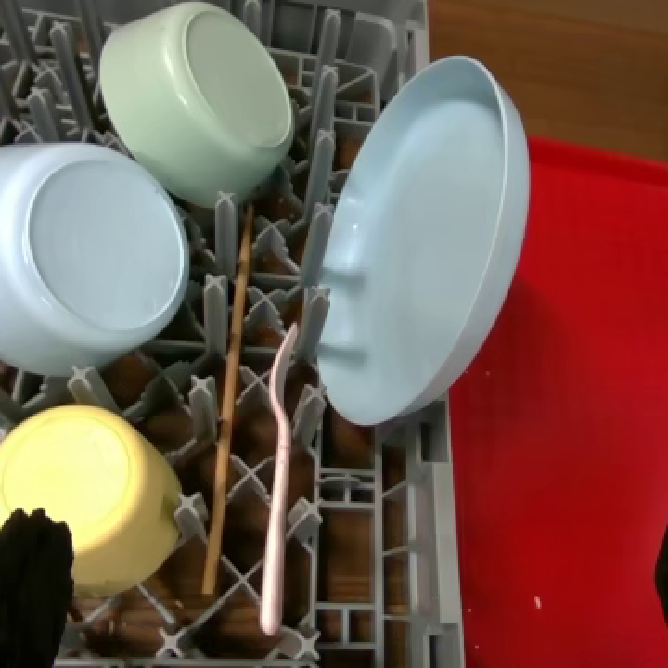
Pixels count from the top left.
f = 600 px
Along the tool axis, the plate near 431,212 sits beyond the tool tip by 24.6cm.
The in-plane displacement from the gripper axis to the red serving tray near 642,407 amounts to 19.3cm to the right and 15.5cm down.
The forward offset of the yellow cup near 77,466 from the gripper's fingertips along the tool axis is 10.7cm.
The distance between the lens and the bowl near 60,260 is 25.9cm.
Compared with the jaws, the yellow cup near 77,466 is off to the left.
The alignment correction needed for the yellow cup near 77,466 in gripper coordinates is 10.6cm to the left and 6.9cm down.
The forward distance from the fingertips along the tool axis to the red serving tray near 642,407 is 28.1cm.
